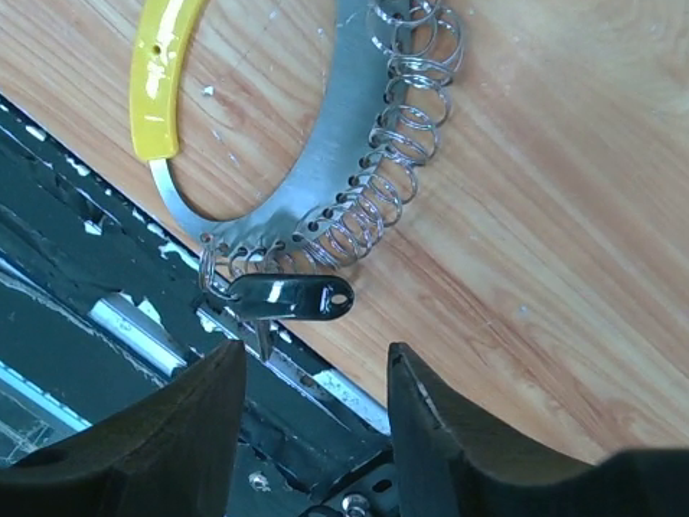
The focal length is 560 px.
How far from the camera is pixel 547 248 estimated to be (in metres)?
0.215

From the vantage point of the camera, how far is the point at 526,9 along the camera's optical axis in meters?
0.181

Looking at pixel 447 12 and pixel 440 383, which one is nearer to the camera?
pixel 440 383

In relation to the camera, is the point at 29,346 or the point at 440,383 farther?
the point at 29,346

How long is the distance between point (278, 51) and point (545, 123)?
0.095m

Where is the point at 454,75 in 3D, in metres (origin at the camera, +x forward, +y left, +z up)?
(0.192, -0.037, 0.062)

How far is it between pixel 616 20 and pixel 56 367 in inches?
10.82

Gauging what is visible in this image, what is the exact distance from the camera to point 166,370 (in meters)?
0.264

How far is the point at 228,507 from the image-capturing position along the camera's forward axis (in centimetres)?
29.7

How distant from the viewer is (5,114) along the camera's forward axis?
0.218 meters

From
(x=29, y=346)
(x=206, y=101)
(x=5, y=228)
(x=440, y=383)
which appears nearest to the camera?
(x=440, y=383)

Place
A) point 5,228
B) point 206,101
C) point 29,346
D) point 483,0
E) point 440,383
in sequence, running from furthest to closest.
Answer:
point 29,346 → point 5,228 → point 206,101 → point 483,0 → point 440,383

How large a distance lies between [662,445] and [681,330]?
62 millimetres

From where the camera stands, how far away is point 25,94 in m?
0.213

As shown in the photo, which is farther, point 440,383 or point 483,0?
point 483,0

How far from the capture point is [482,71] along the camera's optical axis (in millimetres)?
191

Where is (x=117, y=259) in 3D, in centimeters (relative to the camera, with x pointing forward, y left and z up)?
(24.1, 9.8, -0.1)

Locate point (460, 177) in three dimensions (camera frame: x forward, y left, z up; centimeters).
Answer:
(20.7, -4.2, 2.9)

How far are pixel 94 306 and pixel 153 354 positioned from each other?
0.035 metres

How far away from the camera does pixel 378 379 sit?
25.1 cm

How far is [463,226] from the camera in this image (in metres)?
0.215

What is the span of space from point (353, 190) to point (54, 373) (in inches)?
7.02

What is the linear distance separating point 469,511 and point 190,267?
197 mm
